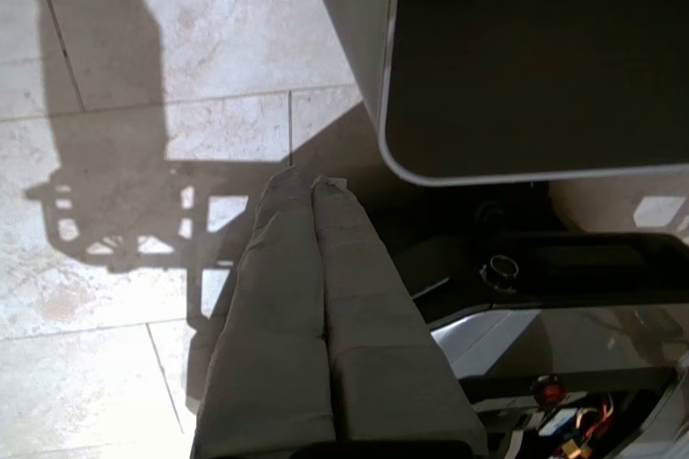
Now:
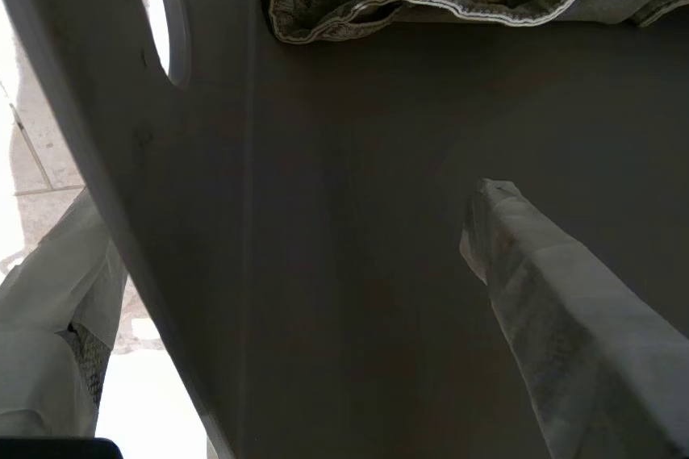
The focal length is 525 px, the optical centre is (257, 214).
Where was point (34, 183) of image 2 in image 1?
[69, 106]
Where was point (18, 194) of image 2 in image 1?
[54, 115]
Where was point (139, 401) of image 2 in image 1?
[137, 316]
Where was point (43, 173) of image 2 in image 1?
[78, 97]
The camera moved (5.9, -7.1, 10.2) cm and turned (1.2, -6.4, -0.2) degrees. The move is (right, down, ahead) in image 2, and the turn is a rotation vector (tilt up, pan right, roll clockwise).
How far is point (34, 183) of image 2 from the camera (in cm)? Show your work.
Match in image 1: (69, 106)
Lens distortion: small
Without the rotation = (69, 106) rotated by (-1.2, 6.4, 0.2) degrees = (134, 120)
Parallax in x = 134 - 34 = 100 px
Pixels from centre = 134 - 257 = -123 px
Depth = (focal length · move right - pixels from centre · move ahead) / parallax = (525 · 5.9 - (-123) · 10.2) / 100 = (3097.5 - (-1254.6)) / 100 = 4352.1 / 100 = 43.5 cm
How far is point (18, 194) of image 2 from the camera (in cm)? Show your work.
Match in image 1: (54, 115)
Lens distortion: small
Without the rotation = (54, 115) rotated by (-1.2, 6.4, 0.2) degrees = (120, 129)
Parallax in x = 120 - 18 = 102 px
Pixels from centre = 120 - 257 = -137 px
Depth = (focal length · move right - pixels from centre · move ahead) / parallax = (525 · 5.9 - (-137) · 10.2) / 102 = (3097.5 - (-1397.4)) / 102 = 4494.9 / 102 = 44.1 cm
